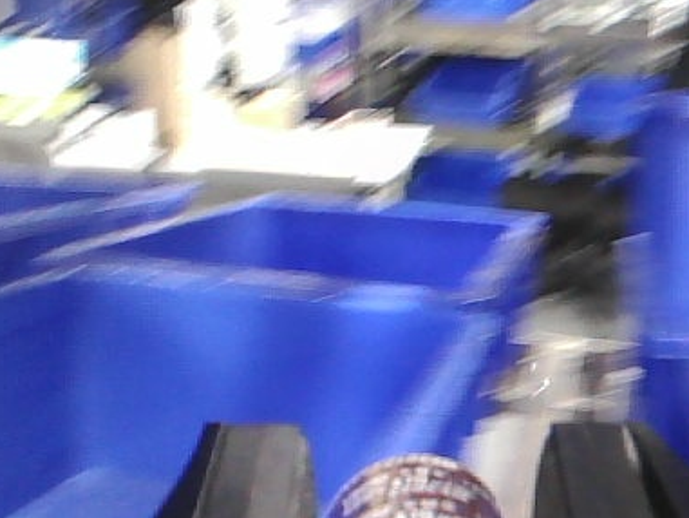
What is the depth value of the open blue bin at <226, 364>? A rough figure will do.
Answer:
about 66 centimeters
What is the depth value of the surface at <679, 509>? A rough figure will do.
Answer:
about 10 centimeters
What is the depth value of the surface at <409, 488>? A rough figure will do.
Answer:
about 12 centimeters
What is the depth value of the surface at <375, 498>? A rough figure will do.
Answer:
about 12 centimeters
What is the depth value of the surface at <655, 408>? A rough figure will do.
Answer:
about 62 centimeters
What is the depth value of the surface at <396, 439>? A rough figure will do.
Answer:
about 41 centimeters
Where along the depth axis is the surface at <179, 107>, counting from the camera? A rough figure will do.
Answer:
about 199 centimeters
